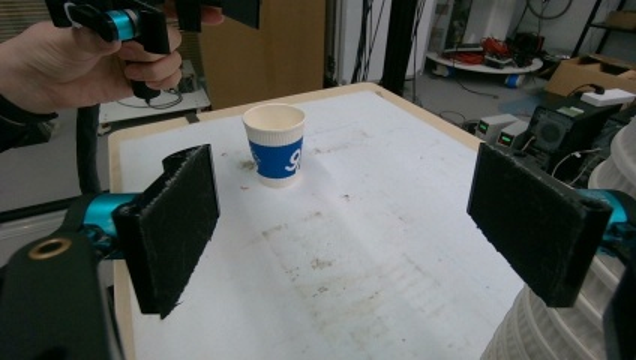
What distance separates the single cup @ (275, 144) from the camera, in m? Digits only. 0.395
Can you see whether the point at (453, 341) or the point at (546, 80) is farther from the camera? point at (546, 80)
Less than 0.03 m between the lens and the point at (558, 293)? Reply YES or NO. NO.
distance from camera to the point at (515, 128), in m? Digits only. 1.748
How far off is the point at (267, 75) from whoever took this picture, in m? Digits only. 2.017
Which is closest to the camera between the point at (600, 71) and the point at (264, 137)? point at (264, 137)
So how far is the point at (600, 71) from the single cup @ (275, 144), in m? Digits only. 2.822
